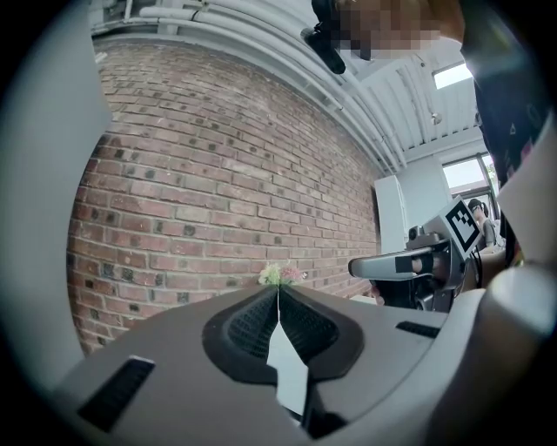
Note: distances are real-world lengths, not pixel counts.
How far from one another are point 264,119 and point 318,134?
543 millimetres

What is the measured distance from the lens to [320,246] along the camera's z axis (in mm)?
787

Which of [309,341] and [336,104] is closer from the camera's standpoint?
[309,341]

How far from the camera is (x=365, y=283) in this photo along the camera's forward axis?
1.118m

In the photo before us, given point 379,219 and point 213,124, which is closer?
point 213,124

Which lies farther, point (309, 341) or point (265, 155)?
point (265, 155)

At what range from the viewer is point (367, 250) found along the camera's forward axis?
120.8 centimetres

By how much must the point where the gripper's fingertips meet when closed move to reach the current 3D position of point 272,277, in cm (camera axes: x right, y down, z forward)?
(-2.9, 14.3, 32.1)

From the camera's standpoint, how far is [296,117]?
0.880 metres

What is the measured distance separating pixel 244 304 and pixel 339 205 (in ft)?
3.467

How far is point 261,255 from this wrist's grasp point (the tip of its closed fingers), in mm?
471

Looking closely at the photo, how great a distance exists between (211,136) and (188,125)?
4.71 inches

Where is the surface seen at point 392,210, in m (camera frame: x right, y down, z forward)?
(1.332, -0.115, 1.261)

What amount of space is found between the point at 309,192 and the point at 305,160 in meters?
0.231

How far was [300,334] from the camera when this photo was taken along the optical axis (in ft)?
0.232

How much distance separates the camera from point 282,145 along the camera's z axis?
73.7 centimetres

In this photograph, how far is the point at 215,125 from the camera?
1.708 ft

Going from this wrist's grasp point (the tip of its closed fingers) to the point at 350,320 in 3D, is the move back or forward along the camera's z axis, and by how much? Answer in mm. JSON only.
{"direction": "back", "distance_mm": 62}

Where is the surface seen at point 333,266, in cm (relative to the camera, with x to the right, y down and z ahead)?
(37.6, 32.1, 83.9)

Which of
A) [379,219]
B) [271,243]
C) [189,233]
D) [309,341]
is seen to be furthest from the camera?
[379,219]

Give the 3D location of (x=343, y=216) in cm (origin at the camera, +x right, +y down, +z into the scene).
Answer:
(51.4, -3.0, 99.1)

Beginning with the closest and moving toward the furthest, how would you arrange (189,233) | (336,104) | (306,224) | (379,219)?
1. (189,233)
2. (306,224)
3. (336,104)
4. (379,219)

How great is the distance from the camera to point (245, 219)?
0.548 meters

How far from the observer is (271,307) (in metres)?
0.094

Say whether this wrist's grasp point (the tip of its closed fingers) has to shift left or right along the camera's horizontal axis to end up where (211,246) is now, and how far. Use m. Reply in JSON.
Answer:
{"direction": "left", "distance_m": 0.257}

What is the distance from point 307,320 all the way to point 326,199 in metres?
0.909

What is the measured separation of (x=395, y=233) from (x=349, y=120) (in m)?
1.500
